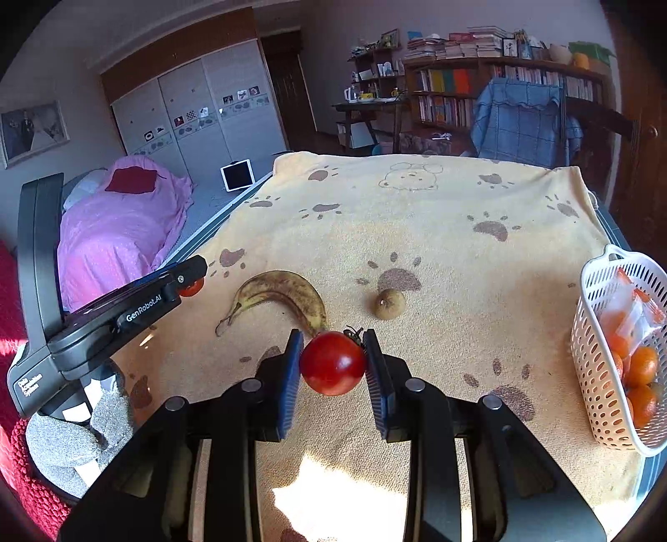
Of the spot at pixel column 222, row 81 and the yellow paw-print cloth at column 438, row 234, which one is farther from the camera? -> The spot at pixel column 222, row 81.
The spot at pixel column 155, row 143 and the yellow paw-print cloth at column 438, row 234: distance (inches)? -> 159.0 inches.
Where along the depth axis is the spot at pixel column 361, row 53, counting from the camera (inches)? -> 79.5 inches.
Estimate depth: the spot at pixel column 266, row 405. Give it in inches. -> 2.9 inches.
